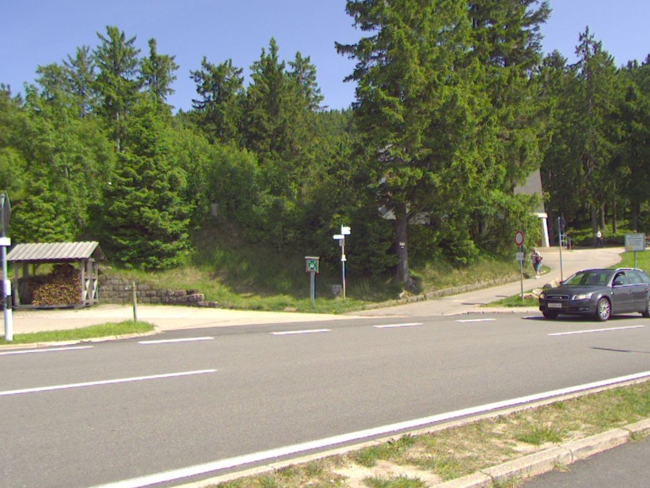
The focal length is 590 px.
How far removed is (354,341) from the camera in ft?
34.5

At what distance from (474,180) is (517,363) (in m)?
17.1

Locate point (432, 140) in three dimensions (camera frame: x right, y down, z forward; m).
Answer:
(4.72, -4.36, 26.52)

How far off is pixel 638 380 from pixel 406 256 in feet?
70.6

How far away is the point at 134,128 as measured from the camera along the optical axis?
30101 millimetres

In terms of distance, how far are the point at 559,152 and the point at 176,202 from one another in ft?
162

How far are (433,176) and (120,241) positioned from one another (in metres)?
15.3

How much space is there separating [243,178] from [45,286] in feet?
38.0

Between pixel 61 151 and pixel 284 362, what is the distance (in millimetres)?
25916

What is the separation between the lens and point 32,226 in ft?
94.9

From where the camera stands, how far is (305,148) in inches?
2886

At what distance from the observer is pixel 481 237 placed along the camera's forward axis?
35.8 m

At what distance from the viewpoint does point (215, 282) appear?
1100 inches

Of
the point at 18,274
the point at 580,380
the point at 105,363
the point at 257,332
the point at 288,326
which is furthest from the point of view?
the point at 18,274

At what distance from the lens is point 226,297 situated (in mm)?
26200

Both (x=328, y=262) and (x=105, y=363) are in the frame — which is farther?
(x=328, y=262)

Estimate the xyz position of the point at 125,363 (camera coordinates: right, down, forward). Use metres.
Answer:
(-2.79, 1.60, 8.10)

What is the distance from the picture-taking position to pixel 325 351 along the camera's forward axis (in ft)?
30.3

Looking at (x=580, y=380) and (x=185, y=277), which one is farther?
(x=185, y=277)

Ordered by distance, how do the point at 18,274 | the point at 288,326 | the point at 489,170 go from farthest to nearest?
the point at 18,274 → the point at 489,170 → the point at 288,326

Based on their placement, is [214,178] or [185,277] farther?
[214,178]

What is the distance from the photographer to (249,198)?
107 feet

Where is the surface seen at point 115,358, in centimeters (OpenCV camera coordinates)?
(-304, 160, 842)
